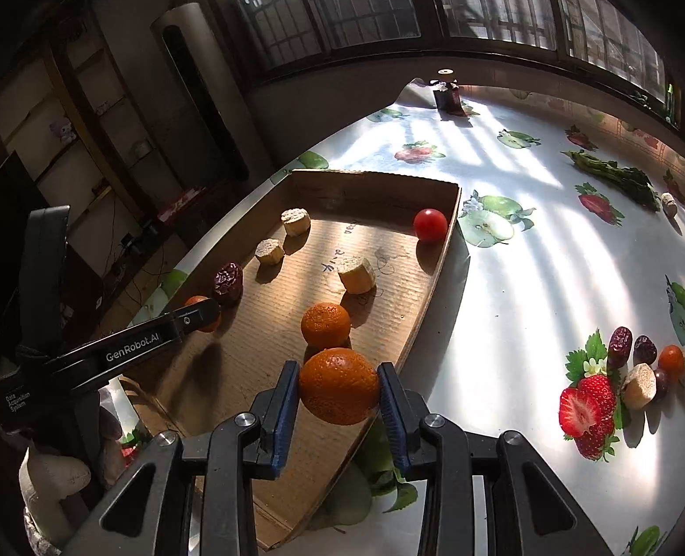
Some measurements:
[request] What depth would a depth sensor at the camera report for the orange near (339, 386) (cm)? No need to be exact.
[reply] 10
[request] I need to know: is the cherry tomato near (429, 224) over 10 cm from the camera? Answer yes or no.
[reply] yes
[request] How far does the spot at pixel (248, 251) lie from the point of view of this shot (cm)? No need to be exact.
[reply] 29
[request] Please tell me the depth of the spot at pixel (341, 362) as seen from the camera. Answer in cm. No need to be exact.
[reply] 10
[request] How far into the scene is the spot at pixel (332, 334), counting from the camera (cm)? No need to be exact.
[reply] 17
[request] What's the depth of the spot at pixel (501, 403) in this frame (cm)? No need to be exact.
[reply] 13
